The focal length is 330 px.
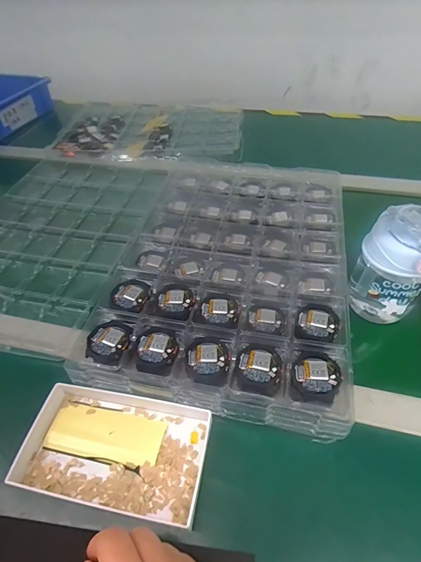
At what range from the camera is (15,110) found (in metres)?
0.778

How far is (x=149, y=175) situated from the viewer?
67.7 cm

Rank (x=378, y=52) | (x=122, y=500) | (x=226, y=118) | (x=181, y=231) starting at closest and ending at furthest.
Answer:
(x=122, y=500)
(x=181, y=231)
(x=226, y=118)
(x=378, y=52)

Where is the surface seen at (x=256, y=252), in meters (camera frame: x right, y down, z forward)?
(0.066, -0.041, 0.474)

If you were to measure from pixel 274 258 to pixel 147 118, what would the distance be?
1.952 feet

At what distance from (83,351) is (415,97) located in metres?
2.005

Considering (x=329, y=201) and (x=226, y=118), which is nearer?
(x=329, y=201)

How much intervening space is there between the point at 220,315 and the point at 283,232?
7.81 inches

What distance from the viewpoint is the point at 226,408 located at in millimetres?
324

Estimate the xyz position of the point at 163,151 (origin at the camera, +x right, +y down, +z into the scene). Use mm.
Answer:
(-104, -284, 721)

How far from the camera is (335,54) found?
4.726 feet

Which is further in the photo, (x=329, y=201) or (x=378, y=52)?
(x=378, y=52)

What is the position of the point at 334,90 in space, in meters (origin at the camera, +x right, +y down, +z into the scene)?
(0.572, -0.878, 1.506)

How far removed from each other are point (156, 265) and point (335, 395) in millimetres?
293

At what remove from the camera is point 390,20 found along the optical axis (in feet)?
4.823

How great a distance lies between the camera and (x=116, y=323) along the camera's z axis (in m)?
0.395

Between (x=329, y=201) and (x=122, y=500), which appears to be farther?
(x=329, y=201)

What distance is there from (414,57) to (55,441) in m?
2.088

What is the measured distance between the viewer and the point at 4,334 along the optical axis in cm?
41.6

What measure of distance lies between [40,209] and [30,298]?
226 mm

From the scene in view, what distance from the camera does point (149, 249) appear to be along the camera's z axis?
0.504 m

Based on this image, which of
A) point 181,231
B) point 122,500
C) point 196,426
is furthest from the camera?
point 181,231

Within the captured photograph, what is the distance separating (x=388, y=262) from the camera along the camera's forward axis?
1.143 feet
